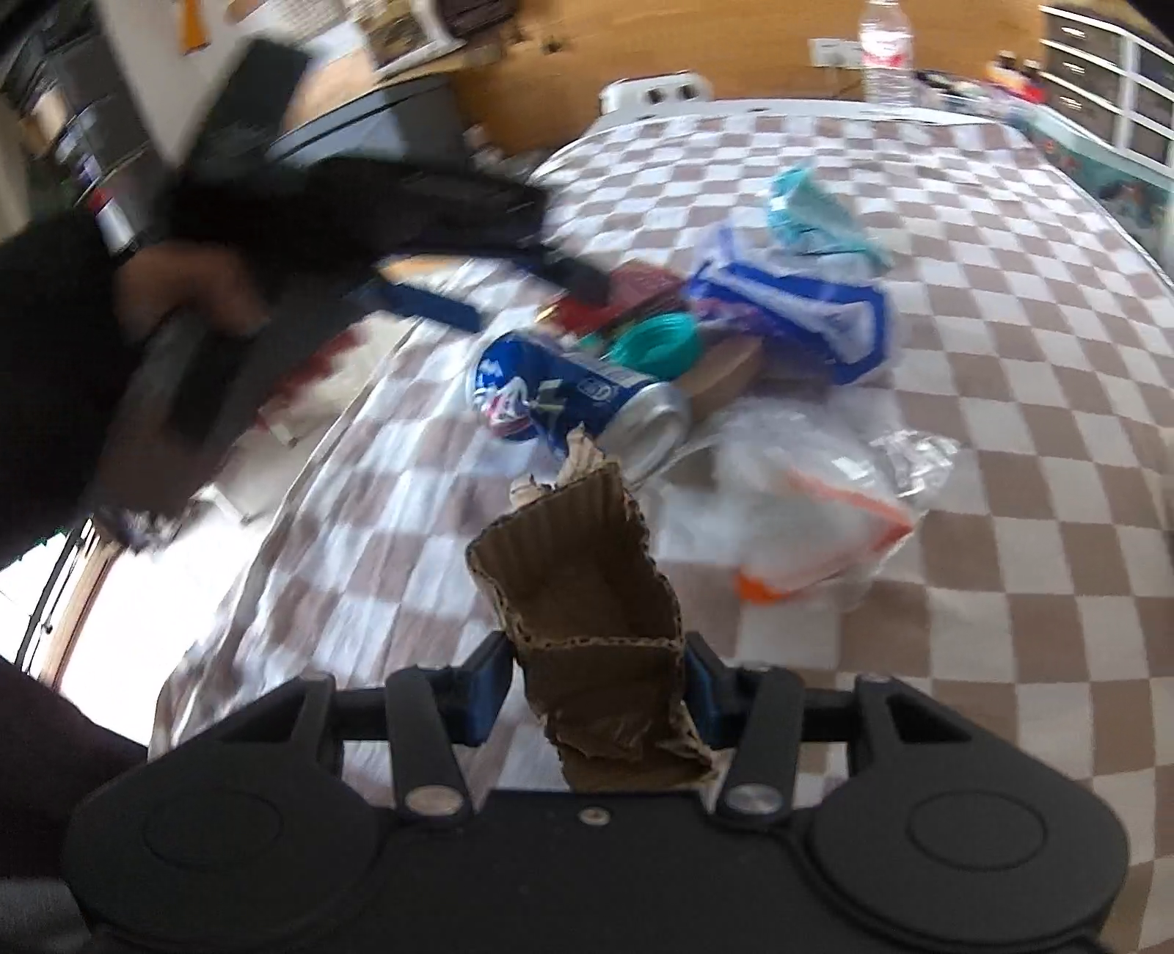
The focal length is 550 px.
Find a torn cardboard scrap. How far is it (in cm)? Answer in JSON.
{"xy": [588, 614], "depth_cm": 13.6}
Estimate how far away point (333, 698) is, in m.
0.081
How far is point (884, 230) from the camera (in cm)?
35.4
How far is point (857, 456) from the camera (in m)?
0.194
